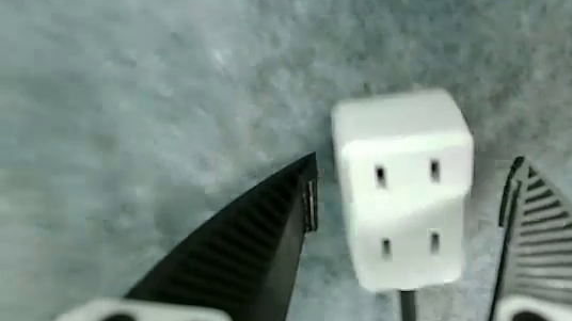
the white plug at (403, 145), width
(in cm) About 3.0 centimetres
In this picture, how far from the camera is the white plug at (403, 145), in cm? About 10.7 centimetres
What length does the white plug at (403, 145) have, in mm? About 52 millimetres
